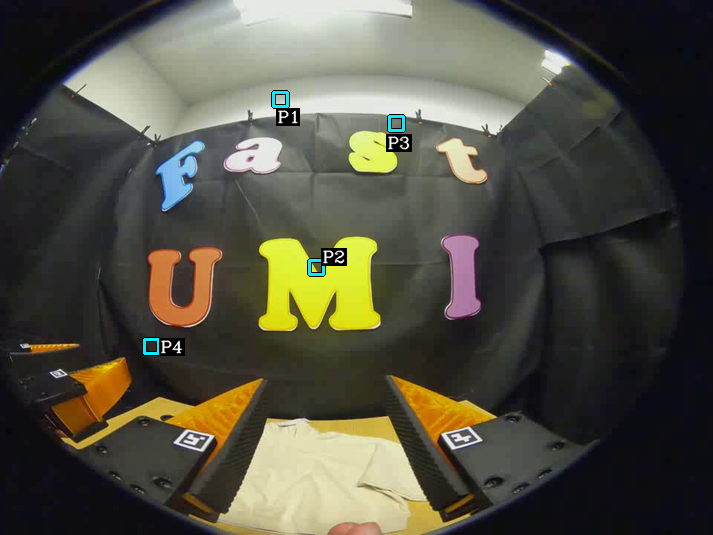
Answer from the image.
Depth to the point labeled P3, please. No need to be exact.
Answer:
The picture puts the point labeled P3 at a depth of 91 cm.
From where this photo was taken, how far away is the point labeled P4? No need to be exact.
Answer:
The point labeled P4 appears at a camera distance of 57 cm.
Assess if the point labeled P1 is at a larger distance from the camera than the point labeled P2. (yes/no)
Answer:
yes
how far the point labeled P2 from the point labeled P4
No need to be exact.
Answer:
As the crow flies, the point labeled P2 to the point labeled P4 is 70 cm.
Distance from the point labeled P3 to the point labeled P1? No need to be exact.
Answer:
distance from the point labeled P1 to the point labeled P3 is roughly 62 cm
